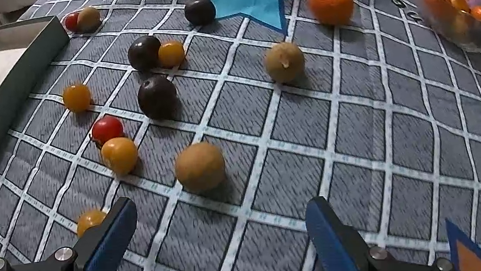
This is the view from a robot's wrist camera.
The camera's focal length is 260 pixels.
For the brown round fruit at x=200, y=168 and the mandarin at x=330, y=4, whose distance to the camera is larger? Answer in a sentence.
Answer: The mandarin sits farther back.
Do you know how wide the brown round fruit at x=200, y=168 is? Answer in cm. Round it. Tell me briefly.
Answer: Maybe 3 cm.
